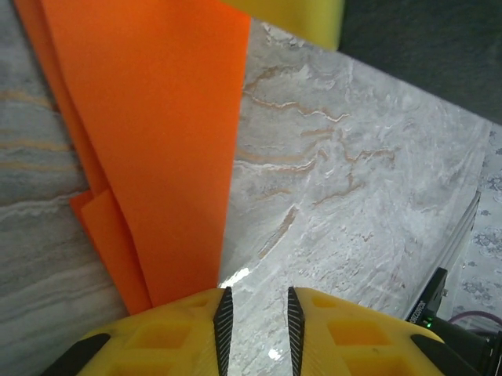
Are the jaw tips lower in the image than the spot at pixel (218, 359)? No.
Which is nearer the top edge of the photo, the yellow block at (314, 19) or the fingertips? The yellow block at (314, 19) is closer to the top edge than the fingertips.
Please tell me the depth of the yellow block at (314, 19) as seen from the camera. Measured from the camera, the yellow block at (314, 19) is 1.7 inches away.
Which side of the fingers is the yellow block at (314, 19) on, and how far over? The lateral shift required before the jaws line up with the yellow block at (314, 19) is 0.3 inches right.
